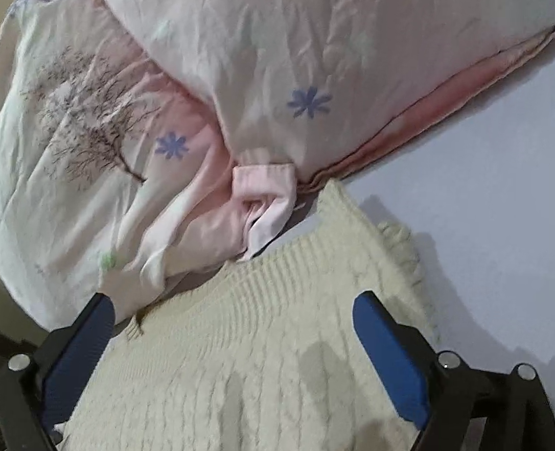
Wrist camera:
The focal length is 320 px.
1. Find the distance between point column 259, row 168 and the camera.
21.8 centimetres
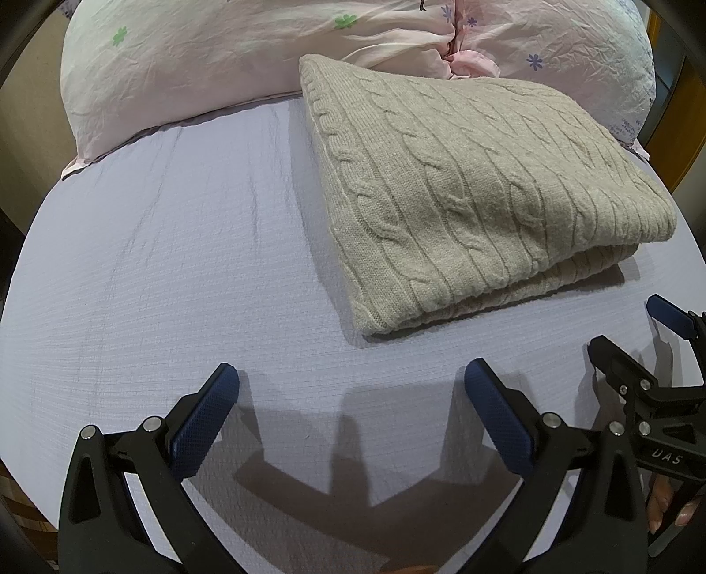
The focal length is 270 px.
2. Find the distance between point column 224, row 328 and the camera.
13.3 centimetres
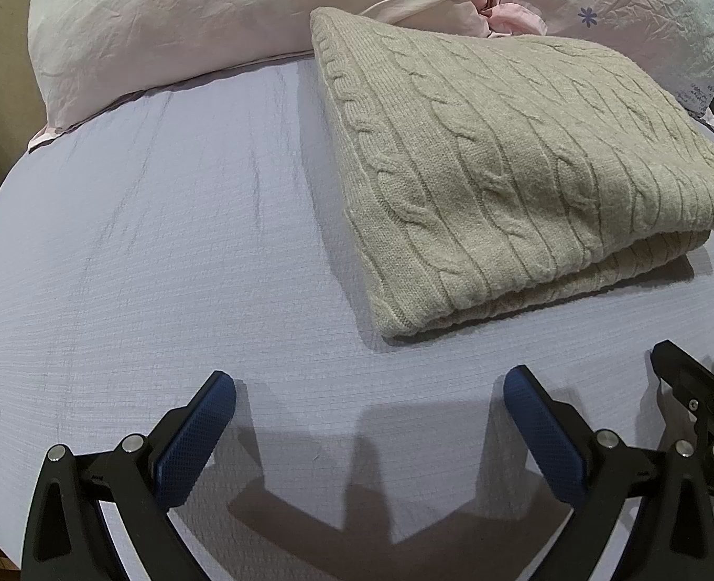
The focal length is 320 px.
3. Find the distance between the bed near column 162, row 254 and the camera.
15.4 centimetres
